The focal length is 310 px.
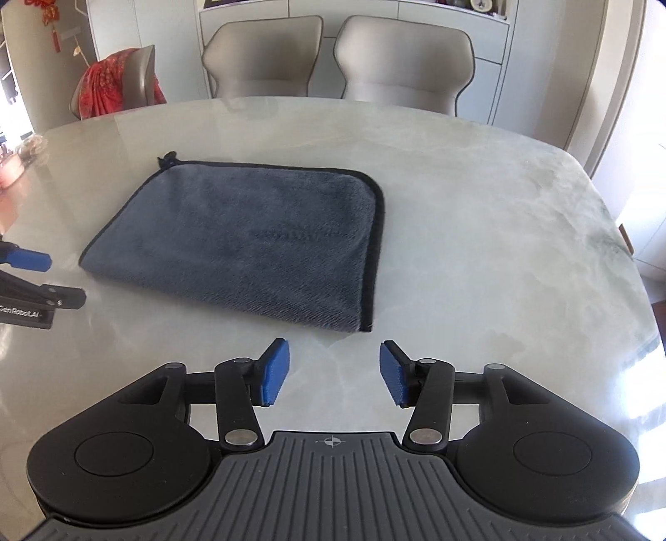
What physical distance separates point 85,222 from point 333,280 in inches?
13.01

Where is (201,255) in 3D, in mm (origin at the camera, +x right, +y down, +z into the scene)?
(-113, -19, 243)

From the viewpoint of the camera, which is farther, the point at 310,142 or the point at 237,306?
the point at 310,142

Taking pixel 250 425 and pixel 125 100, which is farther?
pixel 125 100

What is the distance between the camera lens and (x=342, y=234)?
255 millimetres

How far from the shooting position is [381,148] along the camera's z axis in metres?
0.369

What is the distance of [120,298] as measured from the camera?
0.718 ft

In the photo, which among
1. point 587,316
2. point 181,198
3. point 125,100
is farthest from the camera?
point 125,100

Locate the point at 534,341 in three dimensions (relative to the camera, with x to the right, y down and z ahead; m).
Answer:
(0.149, 0.048, 0.195)

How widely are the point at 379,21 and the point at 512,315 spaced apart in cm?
106.7

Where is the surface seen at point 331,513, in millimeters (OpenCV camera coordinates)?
(-1, 37, 39)

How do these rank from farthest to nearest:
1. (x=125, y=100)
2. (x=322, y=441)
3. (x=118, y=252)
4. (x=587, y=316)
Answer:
1. (x=125, y=100)
2. (x=118, y=252)
3. (x=587, y=316)
4. (x=322, y=441)

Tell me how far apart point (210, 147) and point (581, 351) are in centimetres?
48.8

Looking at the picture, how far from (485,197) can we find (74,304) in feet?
1.399

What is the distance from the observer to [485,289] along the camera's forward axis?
226 millimetres

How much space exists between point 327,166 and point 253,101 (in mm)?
286

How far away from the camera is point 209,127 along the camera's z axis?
0.431 meters

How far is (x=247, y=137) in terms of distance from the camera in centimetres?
39.7

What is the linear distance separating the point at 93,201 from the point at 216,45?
35.76 inches

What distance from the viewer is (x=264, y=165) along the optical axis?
334 millimetres

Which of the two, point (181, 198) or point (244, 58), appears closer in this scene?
point (181, 198)

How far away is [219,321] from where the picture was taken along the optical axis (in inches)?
8.14

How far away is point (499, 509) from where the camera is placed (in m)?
0.035
